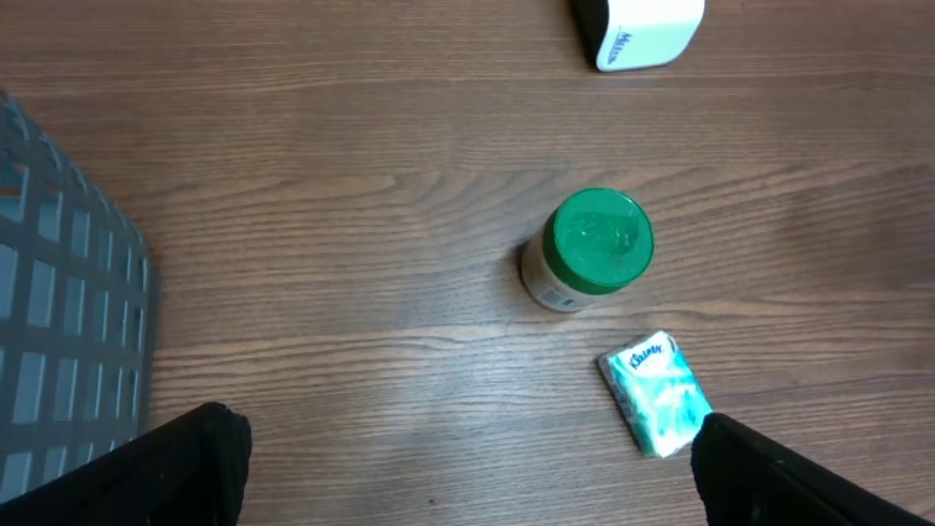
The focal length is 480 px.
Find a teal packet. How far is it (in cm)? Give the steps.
Location: (663, 403)
Edge pixels: (633, 344), (684, 446)
Apparent span = sqrt((684 - 633)^2 + (446 - 344)^2) = 114 px
Real span: about 7.5 cm
Depth = focal length * real span / apparent span = 480 * 7.5 / 114 = 31.6 cm
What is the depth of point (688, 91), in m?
0.439
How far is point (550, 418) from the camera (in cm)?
33.9
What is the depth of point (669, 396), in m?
0.325
